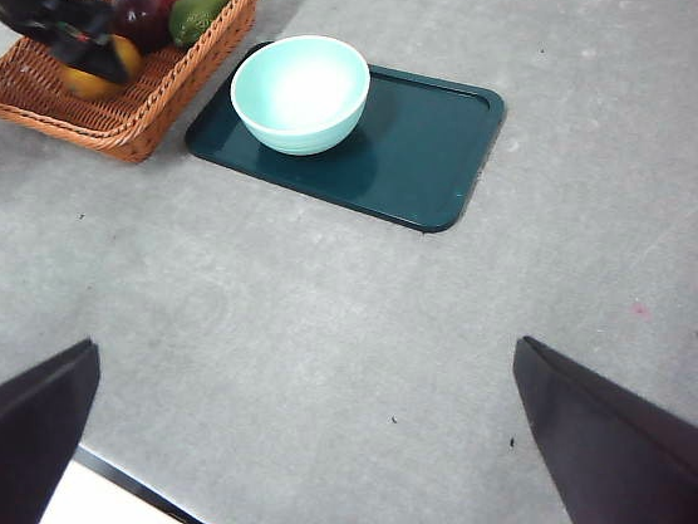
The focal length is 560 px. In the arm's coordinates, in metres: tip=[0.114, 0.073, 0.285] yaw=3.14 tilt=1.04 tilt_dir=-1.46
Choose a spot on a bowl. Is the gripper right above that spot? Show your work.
Bowl: at (299, 92)
Where the gripper would land: below the picture
Error right in the picture ≈ -0.050 m
Error up in the picture ≈ 0.364 m
Picture right, in the arm's axes = (cos(yaw), sin(yaw)) = (cos(3.14), sin(3.14)) = (-1.000, 0.002)
Picture up, in the arm's axes = (-sin(yaw), cos(yaw)) = (-0.002, -1.000)
Move = error right * picture right + error up * picture up = -0.050 * (-1.000, 0.002) + 0.364 * (-0.002, -1.000) = (0.049, -0.364) m
New position = tip + move = (0.114, 0.073) + (0.049, -0.364) = (0.163, -0.291) m
Distance to move = sqrt(0.049^2 + (-0.364)^2) = 0.367 m
Lined up (within 0.02 m)? 0.367 >= 0.02, so no
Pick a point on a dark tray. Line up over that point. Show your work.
Dark tray: at (428, 152)
Where the gripper would land: below the picture
Error right in the picture ≈ 0.060 m
Error up in the picture ≈ 0.296 m
Picture right, in the arm's axes = (cos(yaw), sin(yaw)) = (cos(3.14), sin(3.14)) = (-1.000, 0.002)
Picture up, in the arm's axes = (-sin(yaw), cos(yaw)) = (-0.002, -1.000)
Move = error right * picture right + error up * picture up = 0.060 * (-1.000, 0.002) + 0.296 * (-0.002, -1.000) = (-0.061, -0.296) m
New position = tip + move = (0.114, 0.073) + (-0.061, -0.296) = (0.053, -0.223) m
Distance to move = sqrt((-0.061)^2 + (-0.296)^2) = 0.302 m
Lined up before moving (within 0.02 m)? 0.302 >= 0.02, so no
